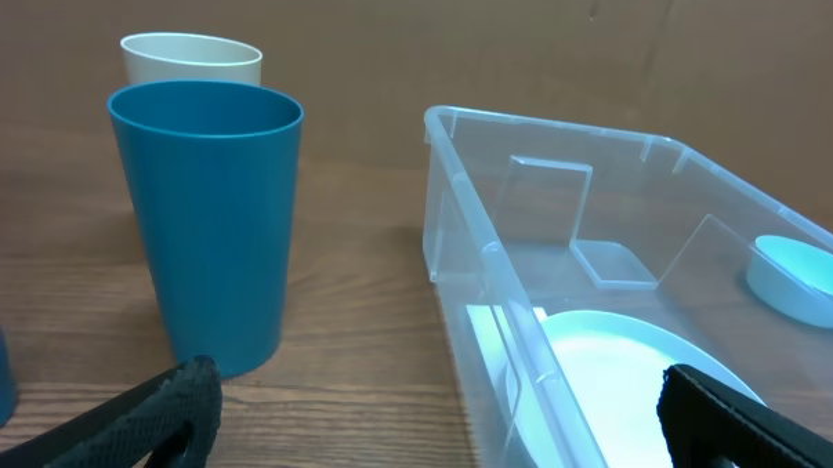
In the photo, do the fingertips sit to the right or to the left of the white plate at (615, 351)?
left
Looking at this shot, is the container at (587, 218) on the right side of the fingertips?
yes
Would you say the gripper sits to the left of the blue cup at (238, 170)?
no
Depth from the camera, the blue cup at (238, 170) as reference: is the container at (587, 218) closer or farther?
farther
